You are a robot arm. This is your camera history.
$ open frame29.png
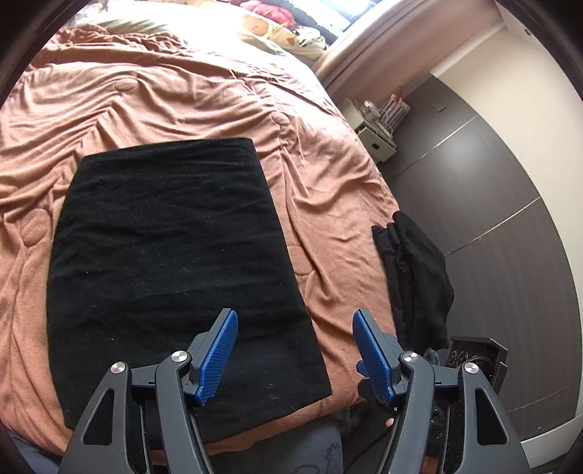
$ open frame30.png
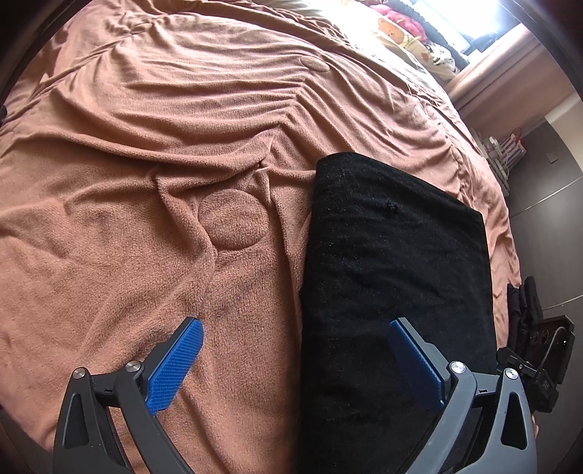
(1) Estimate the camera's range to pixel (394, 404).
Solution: 10.6 centimeters
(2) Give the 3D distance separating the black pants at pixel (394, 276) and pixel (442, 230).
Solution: 8.3 centimeters
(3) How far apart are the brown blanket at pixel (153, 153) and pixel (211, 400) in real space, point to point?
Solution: 18.0 centimeters
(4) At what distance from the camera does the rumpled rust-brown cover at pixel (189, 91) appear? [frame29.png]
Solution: 34.5 centimeters
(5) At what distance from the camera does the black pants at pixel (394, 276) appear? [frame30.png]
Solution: 14.4 centimeters
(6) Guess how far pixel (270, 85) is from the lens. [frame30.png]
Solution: 23.7 centimeters
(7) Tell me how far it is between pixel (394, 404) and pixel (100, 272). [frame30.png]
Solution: 20.8 centimeters
